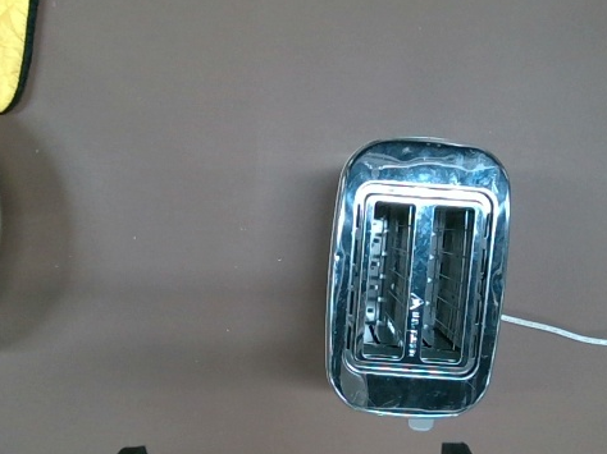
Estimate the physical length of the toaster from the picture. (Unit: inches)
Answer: I'd say 9.6 inches.
